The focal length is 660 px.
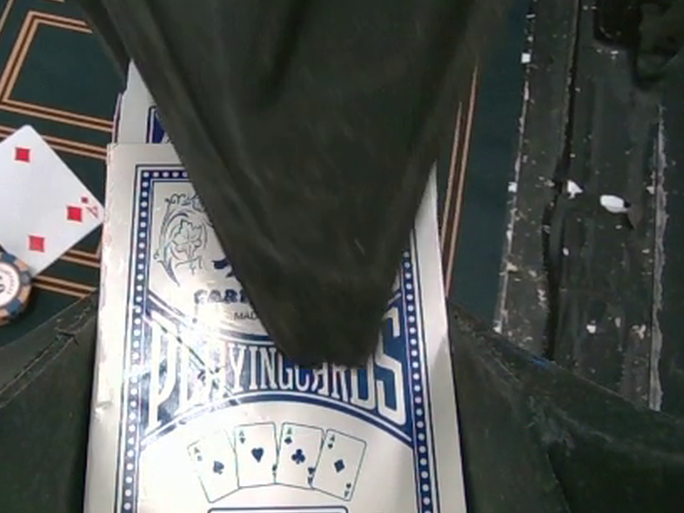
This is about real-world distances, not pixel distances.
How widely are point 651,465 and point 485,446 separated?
4.8cm

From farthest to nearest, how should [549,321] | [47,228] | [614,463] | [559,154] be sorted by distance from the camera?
[559,154] → [549,321] → [47,228] → [614,463]

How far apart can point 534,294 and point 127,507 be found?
377 millimetres

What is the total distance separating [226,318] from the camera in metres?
0.118

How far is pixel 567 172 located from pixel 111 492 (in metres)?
0.427

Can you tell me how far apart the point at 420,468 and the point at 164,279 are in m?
0.056

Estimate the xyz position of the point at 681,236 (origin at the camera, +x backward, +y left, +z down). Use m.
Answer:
(-0.467, -0.231, -0.014)

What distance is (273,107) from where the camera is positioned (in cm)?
7.7

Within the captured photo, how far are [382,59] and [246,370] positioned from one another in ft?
0.200

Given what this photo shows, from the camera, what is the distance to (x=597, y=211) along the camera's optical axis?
46.7cm

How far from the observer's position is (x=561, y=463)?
0.079 m

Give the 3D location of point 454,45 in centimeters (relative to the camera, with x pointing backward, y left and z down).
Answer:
(-7.9, -1.3, -2.5)

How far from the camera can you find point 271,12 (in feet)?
0.244

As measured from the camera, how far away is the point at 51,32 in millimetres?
437

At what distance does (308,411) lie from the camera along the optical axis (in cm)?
11.4

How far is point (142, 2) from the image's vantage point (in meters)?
0.070

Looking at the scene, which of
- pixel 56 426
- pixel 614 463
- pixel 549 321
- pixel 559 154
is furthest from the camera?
pixel 559 154

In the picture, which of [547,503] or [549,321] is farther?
[549,321]

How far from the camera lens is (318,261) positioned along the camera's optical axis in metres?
0.082

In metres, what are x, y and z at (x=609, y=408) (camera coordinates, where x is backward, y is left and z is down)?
(-0.088, -0.034, 0.019)

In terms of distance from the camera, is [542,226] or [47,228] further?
[542,226]

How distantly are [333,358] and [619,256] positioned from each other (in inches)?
16.41
